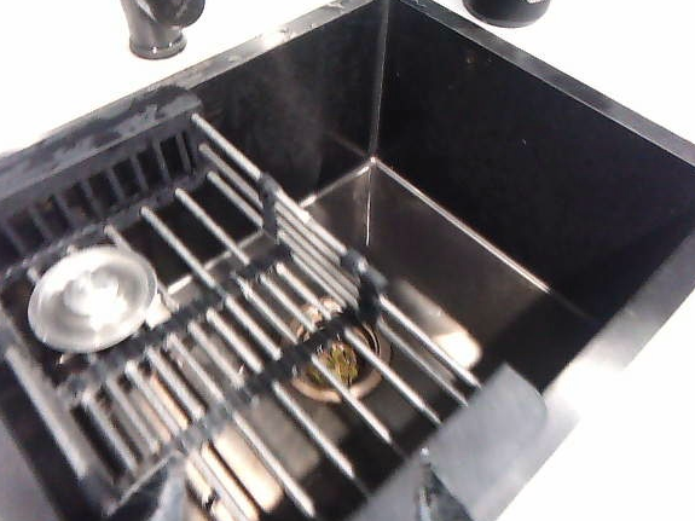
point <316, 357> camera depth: 38.6 cm
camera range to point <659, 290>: 33.7 cm
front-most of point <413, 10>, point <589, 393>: Point <589, 393>
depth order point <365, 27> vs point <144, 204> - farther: Point <365, 27>
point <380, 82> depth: 59.8 cm
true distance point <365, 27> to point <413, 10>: 4.9 cm
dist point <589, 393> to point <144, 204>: 35.8 cm
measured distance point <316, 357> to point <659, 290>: 22.4 cm
